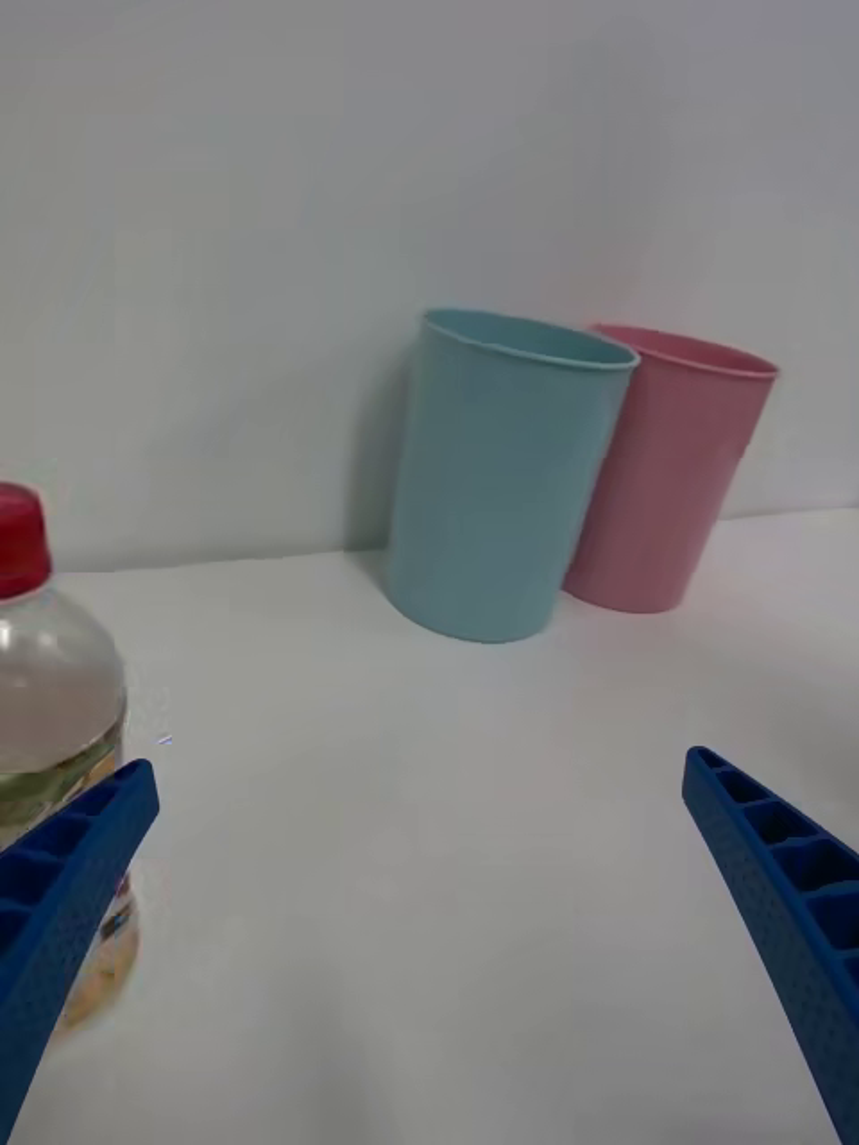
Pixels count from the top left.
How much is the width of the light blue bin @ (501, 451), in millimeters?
Just about 142 mm.
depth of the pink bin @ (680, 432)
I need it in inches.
The pink bin @ (680, 432) sits about 22.3 in away.
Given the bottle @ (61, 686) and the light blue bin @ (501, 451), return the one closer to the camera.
The bottle, it seems.
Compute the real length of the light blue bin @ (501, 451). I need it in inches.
Best guess, 10.5 in.
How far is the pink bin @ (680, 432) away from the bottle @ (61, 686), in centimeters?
About 50.2 cm, straight-line.
